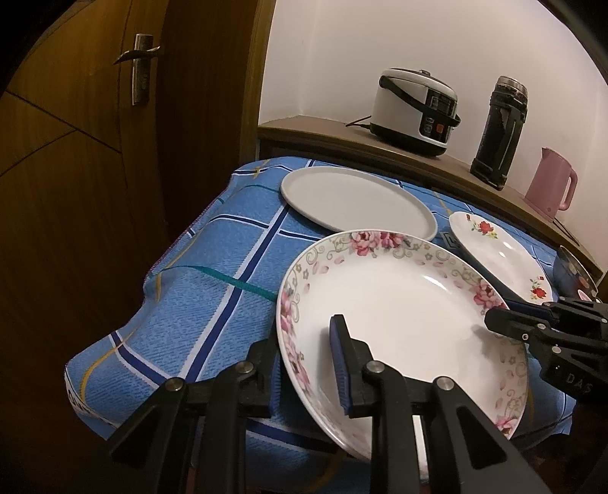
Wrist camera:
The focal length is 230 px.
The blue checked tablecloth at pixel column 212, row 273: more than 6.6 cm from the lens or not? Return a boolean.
True
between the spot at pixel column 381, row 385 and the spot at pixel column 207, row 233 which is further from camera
spot at pixel column 207, row 233
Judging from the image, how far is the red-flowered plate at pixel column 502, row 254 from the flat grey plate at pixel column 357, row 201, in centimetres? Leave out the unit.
21.9
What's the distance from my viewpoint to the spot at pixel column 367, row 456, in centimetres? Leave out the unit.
6.1
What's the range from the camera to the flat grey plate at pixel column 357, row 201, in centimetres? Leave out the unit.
28.1
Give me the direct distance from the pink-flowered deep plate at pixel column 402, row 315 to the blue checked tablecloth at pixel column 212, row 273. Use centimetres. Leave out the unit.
13.2
